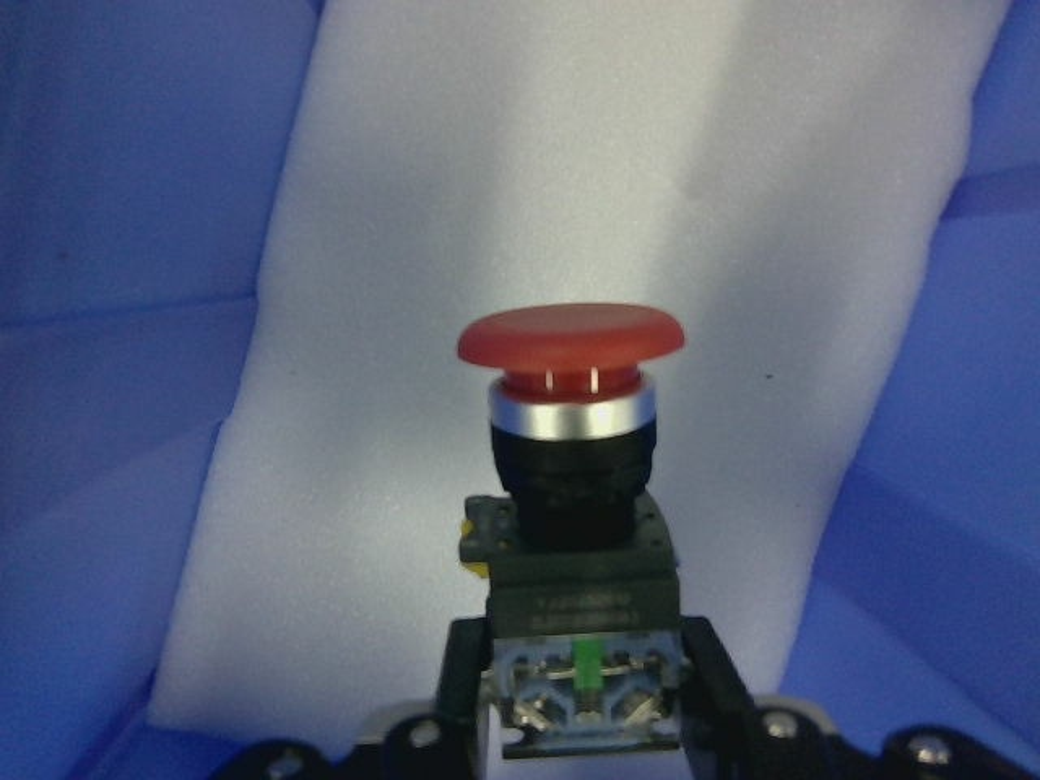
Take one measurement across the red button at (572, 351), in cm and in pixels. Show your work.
True size ≈ 3.7 cm
Endpoints: (460, 356), (678, 348)
Size in the image = √((678 − 460)² + (356 − 348)²) = 218 px
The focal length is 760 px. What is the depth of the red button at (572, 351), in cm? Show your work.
Distance from the camera = focal length × true size ÷ size in the image = 760 × 3.7 ÷ 218 = 12.9 cm
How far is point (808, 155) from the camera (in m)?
0.20
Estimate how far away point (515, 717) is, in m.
0.13
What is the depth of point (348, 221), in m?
0.20
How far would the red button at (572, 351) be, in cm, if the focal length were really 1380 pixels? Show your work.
Distance from the camera = focal length × true size ÷ size in the image = 1380 × 3.7 ÷ 218 = 23.4 cm
